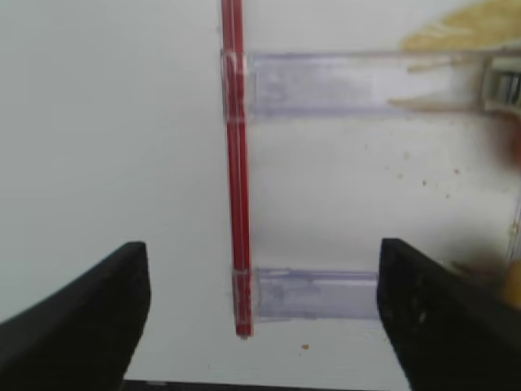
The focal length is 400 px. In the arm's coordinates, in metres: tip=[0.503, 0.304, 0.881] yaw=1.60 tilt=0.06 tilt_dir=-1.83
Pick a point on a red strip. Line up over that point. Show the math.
Red strip: pixel (235, 178)
Where the gripper would land: (272, 155)
Offset right in the image: about -0.022 m
Offset up in the image: about -0.014 m
Image right, in the arm's axes = (cos(yaw), sin(yaw)) = (cos(1.60), sin(1.60)) = (-0.029, 1.000)
Image up, in the arm's axes = (-sin(yaw), cos(yaw)) = (-1.000, -0.029)
Move = offset right * image right + offset up * image up = -0.022 * (-0.029, 1.000) + (-0.014) * (-1.000, -0.029) = (0.015, -0.022) m
New position = tip + move = (0.503, 0.304) + (0.015, -0.022) = (0.518, 0.282) m
Distance to move = sqrt(0.015^2 + (-0.022)^2) = 0.027 m
Already lined up (within 0.02 m)? 0.027 >= 0.02, so no
